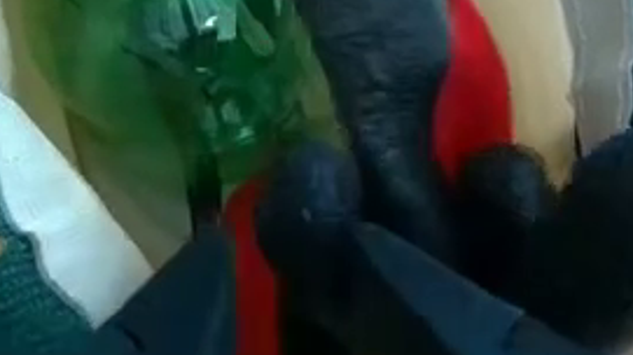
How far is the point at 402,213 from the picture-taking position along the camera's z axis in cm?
11.6

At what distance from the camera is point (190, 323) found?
0.244 feet

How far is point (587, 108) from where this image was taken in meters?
0.16

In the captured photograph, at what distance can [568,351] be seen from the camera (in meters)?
0.07

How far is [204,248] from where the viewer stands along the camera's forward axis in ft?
0.31

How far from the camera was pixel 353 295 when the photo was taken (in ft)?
0.34

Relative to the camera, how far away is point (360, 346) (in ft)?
0.33

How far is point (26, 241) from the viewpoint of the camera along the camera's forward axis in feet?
0.30

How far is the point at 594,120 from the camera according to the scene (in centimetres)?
15.6
